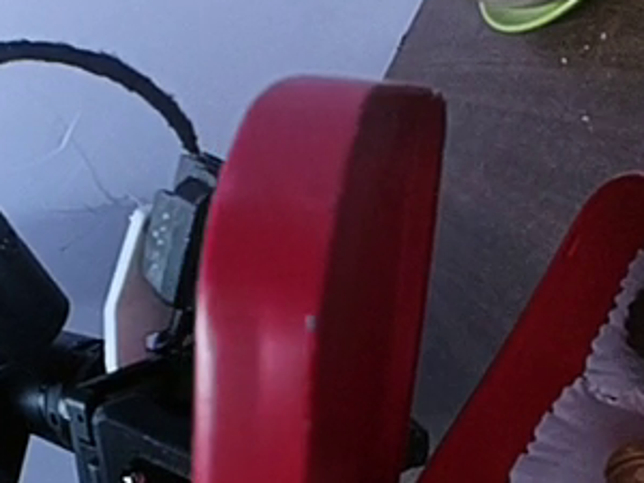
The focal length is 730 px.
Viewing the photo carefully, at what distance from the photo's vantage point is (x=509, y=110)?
39.4 centimetres

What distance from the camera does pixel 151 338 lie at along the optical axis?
26.4cm

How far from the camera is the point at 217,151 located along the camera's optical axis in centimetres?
62.3

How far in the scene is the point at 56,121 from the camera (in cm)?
58.9

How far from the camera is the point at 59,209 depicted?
24.06 inches

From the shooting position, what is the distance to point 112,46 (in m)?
0.581

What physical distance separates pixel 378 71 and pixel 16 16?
0.315 metres

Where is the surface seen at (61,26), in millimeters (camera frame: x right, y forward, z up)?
(-211, 566, 185)

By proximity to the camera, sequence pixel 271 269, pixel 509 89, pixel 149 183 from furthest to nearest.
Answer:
pixel 149 183 → pixel 509 89 → pixel 271 269

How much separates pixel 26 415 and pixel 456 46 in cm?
36.2

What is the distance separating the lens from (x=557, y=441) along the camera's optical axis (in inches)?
9.21

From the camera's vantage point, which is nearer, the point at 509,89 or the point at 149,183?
the point at 509,89

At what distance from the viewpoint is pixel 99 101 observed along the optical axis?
59.4 centimetres

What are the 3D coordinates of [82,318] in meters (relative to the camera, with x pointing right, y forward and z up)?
(-0.219, 0.641, -0.069)

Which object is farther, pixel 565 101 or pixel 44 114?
pixel 44 114

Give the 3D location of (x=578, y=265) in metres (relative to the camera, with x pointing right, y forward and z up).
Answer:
(0.081, 0.223, -0.006)

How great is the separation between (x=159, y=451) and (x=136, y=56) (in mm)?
443

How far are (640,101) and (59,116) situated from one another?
46.5 centimetres

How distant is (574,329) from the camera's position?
0.753 feet

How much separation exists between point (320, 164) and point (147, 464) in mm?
192

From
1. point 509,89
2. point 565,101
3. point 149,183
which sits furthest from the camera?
point 149,183

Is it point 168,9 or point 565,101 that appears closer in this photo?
point 565,101

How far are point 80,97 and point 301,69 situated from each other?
190 millimetres
